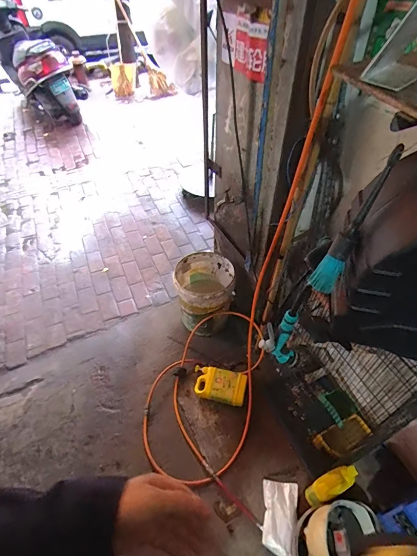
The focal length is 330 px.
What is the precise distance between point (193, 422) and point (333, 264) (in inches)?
45.33

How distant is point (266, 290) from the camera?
4.443 feet

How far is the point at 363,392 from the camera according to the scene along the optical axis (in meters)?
1.306

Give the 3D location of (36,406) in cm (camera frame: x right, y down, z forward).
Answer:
(-78.2, 58.3, 149.2)

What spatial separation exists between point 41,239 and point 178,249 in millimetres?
993

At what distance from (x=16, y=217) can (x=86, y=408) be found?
1622 millimetres

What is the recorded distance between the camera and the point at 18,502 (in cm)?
36.3

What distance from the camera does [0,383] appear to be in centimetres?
158.9

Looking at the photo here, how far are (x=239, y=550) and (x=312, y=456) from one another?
0.428 m

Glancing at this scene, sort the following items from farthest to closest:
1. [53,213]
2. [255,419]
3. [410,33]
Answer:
[53,213] > [255,419] > [410,33]

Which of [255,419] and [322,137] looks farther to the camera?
[255,419]

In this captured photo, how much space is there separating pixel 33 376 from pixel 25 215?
1.338 metres

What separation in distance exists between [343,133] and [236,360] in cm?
108.5

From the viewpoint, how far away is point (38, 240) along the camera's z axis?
7.515ft

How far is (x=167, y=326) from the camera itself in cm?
174.6

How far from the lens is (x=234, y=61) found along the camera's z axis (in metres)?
1.060

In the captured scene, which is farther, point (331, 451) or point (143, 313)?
point (143, 313)

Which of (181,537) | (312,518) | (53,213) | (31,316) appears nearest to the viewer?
(181,537)

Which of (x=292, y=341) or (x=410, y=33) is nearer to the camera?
(x=410, y=33)

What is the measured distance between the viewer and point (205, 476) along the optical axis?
1292 millimetres

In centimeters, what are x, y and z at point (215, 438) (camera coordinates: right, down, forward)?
(2.8, 68.1, 139.3)

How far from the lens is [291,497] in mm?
1239

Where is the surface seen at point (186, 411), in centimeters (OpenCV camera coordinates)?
(-9.8, 60.0, 147.8)
